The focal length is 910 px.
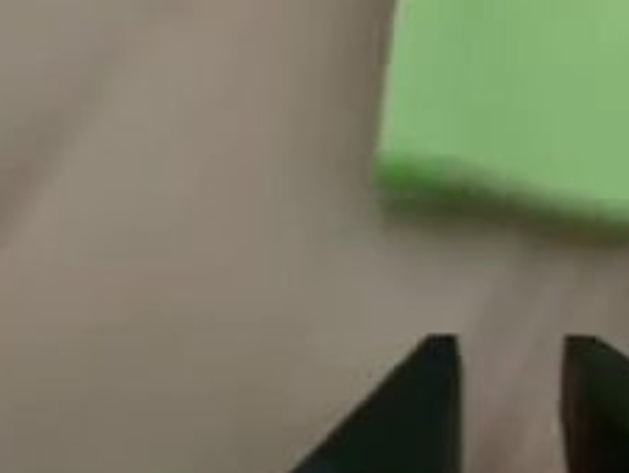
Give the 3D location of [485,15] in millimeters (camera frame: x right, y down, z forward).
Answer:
(25, -32, 130)

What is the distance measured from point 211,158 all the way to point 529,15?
0.053 m

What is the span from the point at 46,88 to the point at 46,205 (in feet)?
0.064

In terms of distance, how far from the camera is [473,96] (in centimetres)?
12.6

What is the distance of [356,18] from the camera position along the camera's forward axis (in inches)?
5.87

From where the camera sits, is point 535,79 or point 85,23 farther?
point 85,23

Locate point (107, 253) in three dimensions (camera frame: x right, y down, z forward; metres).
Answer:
(-0.030, 0.002, 0.137)

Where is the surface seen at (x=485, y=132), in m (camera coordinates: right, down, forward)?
(0.024, -0.014, 0.125)

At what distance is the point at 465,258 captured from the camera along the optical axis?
13.6cm

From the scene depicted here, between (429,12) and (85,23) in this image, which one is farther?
(85,23)

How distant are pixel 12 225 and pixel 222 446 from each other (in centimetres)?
4.5

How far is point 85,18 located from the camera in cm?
14.9

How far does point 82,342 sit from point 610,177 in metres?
0.079

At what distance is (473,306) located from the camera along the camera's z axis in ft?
0.439

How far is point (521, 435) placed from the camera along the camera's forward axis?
0.419 ft

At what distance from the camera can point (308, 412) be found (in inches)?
5.10

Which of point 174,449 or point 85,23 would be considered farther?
point 85,23

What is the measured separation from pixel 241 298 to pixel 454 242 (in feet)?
0.108

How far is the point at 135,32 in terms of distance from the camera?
14.9 centimetres

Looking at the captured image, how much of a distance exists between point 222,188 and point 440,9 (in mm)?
42

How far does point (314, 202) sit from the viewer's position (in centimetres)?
13.9
